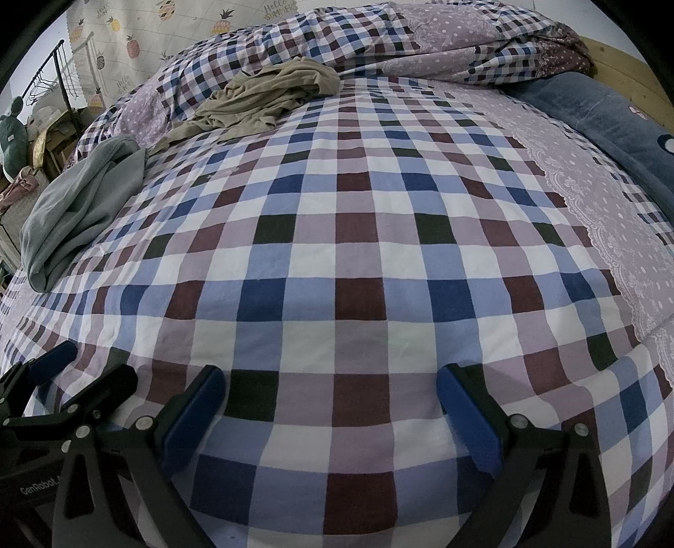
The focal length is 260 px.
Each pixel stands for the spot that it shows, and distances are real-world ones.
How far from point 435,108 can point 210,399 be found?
408 millimetres

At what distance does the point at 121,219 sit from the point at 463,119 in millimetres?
444

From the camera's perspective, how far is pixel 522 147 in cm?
20.2

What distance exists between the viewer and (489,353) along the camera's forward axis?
9.8 cm

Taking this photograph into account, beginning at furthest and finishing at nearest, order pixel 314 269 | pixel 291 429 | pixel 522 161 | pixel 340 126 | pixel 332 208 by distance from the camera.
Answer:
pixel 340 126 > pixel 522 161 > pixel 332 208 > pixel 314 269 > pixel 291 429

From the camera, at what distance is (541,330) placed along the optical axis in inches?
3.89

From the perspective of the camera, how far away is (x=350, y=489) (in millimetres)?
72

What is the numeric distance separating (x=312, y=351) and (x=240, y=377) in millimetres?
32

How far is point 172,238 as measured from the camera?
0.542ft

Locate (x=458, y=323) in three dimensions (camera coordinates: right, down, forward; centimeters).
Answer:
(5.7, 1.4, 10.7)

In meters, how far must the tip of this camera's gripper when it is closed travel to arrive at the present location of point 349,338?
0.030

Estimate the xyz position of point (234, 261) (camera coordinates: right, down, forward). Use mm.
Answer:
(-53, -17, 137)

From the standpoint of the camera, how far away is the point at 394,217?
0.144 meters

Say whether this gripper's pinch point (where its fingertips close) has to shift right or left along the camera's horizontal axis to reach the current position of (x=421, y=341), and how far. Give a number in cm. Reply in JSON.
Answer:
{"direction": "right", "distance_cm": 3.7}

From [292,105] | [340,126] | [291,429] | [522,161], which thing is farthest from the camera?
[292,105]

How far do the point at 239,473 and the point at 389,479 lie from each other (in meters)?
0.055

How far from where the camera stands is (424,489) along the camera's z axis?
0.225 ft

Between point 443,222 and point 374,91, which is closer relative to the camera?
point 443,222

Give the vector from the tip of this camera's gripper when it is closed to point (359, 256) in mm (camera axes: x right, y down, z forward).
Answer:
(13, -55, 0)

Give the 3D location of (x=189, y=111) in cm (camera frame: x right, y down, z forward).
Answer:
(-35.9, -45.8, 46.7)

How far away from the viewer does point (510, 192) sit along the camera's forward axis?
160 mm

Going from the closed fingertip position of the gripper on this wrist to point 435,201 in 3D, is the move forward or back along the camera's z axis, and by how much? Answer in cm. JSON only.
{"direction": "forward", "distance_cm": 2.3}

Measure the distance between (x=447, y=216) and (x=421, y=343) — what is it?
0.086 meters

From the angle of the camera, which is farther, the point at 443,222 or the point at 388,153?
the point at 388,153

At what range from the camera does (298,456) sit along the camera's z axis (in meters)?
0.080

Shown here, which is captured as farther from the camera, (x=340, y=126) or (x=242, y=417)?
(x=340, y=126)
